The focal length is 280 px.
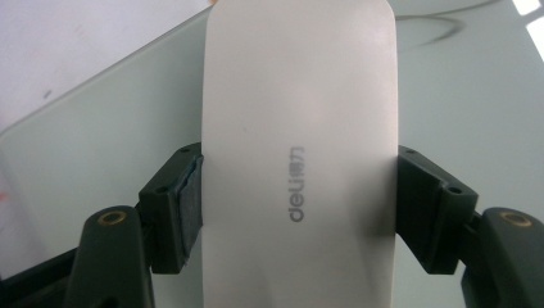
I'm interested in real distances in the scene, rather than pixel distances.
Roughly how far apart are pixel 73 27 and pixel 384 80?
0.206 m

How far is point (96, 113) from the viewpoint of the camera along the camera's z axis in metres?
0.119

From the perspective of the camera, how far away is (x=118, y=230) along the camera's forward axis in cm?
6.0

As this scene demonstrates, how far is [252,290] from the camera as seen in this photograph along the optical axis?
0.285ft

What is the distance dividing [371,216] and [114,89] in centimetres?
11.3

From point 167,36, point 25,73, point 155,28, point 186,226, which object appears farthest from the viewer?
point 155,28

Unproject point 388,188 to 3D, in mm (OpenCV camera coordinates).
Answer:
(36, 11, 86)

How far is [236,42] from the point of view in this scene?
0.087 m

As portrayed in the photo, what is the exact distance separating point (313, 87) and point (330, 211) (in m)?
0.038

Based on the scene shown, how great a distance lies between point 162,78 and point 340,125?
77mm

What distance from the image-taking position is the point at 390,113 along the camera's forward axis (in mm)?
86

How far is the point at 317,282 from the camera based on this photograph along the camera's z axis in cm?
8.6

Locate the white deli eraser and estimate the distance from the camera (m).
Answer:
(298, 159), 0.086 m

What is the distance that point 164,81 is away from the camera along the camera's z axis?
0.117 m

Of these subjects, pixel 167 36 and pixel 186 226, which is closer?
pixel 186 226

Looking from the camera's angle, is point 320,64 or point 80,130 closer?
point 320,64

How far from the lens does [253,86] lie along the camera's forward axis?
87mm

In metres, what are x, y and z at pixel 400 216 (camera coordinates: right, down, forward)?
(0.040, 0.019, 0.086)
